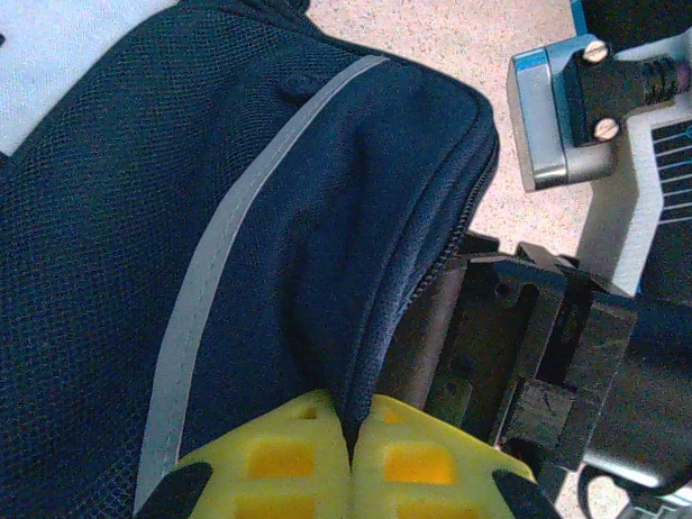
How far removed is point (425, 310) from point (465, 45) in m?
0.426

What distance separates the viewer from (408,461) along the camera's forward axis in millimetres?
71

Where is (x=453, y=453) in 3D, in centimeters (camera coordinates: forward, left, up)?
(6.7, -1.7, -3.0)

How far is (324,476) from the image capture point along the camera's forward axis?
6.1 cm

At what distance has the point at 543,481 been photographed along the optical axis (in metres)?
0.104

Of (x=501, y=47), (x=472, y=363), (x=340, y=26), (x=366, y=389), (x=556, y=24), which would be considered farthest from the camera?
(x=556, y=24)

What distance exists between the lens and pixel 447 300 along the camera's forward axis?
0.105 metres

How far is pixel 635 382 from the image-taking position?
115 mm

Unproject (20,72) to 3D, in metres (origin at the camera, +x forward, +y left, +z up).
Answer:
(0.212, 0.159, 0.092)

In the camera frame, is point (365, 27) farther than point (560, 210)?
No

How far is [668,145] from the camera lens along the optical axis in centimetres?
58.2

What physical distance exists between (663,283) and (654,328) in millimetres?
615

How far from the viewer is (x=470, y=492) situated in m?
0.057

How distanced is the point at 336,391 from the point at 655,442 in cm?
9.2

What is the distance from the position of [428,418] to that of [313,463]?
0.075 feet

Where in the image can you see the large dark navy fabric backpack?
(120, 237)

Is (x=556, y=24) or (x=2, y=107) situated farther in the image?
(x=556, y=24)

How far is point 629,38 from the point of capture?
1.966 feet
